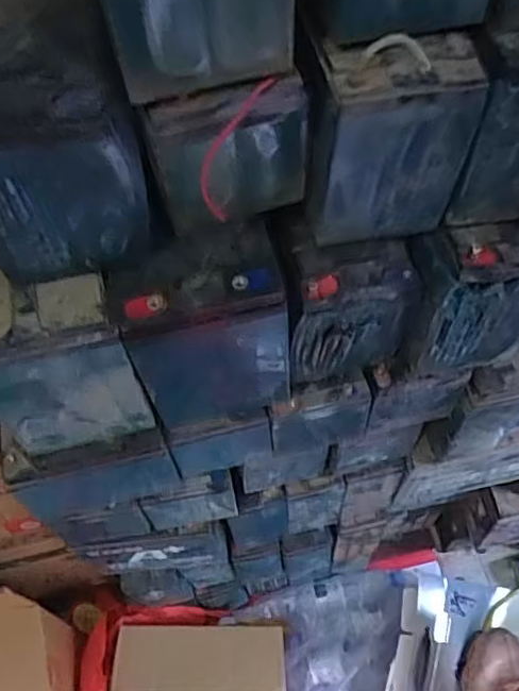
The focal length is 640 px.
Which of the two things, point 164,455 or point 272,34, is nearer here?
point 272,34

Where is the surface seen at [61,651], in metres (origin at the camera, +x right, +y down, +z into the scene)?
(-0.286, 0.439, 0.876)

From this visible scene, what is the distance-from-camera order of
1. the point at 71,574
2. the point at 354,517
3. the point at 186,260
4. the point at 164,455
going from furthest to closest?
the point at 71,574 → the point at 354,517 → the point at 164,455 → the point at 186,260

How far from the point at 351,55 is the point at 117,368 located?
0.263m

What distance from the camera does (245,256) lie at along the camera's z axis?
0.470 metres

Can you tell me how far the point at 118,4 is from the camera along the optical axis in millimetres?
352

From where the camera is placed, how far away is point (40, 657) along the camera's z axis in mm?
842

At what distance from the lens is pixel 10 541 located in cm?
86.4

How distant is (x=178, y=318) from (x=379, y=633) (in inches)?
32.80

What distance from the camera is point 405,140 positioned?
0.441m

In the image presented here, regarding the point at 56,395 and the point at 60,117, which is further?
the point at 56,395

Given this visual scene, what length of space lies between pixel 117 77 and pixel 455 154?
23.1cm

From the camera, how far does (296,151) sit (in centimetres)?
45.0

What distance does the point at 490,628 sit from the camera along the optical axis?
110.5cm

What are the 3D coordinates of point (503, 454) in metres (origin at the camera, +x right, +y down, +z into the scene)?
(0.307, 0.139, 0.799)

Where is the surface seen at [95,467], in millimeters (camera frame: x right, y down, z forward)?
(-151, 113, 584)

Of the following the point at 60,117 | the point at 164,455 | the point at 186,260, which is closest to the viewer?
the point at 60,117

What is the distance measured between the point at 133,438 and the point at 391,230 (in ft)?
0.941

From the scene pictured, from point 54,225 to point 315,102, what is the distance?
179 mm

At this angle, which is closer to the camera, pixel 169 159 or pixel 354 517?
pixel 169 159

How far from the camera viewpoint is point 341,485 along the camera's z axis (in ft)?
2.564

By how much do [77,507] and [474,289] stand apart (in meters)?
0.427

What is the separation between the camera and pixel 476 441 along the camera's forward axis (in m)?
0.735
